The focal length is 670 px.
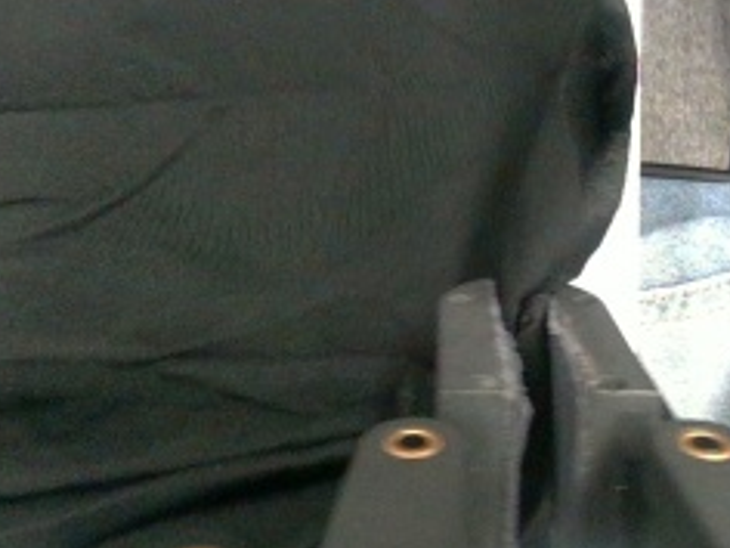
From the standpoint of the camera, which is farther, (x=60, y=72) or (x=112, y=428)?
(x=60, y=72)

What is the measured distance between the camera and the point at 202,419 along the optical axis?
13.7 centimetres

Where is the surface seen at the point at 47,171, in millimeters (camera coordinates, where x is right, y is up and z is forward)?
(-74, 24, 171)

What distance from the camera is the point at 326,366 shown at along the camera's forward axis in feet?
0.461

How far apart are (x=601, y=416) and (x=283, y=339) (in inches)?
3.31

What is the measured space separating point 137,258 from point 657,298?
14.6cm

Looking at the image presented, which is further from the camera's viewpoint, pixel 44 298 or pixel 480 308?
pixel 44 298

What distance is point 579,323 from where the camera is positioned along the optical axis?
9.1cm

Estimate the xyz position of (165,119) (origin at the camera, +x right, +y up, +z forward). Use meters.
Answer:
(-0.048, 0.038, 0.173)

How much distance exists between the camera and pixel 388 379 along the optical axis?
0.136m

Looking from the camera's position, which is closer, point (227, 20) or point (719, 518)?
point (719, 518)

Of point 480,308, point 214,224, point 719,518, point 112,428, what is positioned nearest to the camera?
point 719,518

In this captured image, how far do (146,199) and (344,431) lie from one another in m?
0.076

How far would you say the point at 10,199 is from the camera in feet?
0.555

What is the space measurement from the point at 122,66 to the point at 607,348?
0.146m

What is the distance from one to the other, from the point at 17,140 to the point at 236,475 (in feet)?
0.342

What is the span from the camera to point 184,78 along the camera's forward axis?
0.583 feet

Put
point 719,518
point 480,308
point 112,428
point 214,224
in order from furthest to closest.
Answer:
point 214,224, point 112,428, point 480,308, point 719,518

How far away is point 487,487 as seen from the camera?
77 mm

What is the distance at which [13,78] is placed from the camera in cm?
18.1

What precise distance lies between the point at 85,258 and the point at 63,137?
34 millimetres

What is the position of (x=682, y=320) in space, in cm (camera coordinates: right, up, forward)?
(9.6, -1.4, 19.3)

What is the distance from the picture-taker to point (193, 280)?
15.4 centimetres
